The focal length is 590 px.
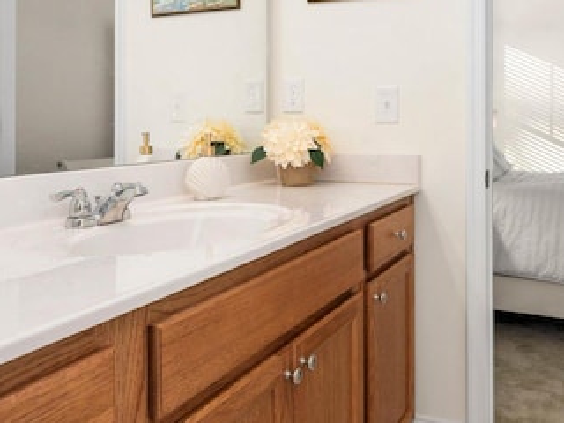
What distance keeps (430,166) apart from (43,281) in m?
1.39

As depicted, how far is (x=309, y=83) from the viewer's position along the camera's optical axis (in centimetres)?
206

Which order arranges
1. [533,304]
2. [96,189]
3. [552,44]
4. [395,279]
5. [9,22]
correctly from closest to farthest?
1. [9,22]
2. [96,189]
3. [395,279]
4. [533,304]
5. [552,44]

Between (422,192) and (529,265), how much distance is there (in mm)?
1317

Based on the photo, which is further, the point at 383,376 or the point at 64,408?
the point at 383,376

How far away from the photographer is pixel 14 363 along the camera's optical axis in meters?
0.59

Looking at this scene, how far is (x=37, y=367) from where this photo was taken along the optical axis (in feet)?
2.00

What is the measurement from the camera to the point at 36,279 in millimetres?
783

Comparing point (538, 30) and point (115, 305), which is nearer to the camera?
point (115, 305)

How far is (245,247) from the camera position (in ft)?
3.07

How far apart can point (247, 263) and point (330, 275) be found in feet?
1.13

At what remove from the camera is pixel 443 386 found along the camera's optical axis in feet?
6.38

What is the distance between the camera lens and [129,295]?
69 centimetres

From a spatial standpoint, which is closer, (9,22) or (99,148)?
(9,22)

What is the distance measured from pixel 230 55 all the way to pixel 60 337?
4.92 feet

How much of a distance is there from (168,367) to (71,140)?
2.57ft

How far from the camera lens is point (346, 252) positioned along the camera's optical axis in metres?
1.34

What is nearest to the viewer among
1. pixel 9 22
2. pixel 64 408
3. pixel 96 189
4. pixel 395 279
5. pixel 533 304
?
pixel 64 408

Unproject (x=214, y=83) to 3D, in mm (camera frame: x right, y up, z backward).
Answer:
(-216, 415, -1906)

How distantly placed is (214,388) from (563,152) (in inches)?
226

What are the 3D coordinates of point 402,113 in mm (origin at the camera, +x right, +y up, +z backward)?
(402, 326, -1915)

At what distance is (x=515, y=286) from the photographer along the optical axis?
118 inches

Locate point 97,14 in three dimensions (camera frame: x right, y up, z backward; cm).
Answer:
(-44, 47, -143)
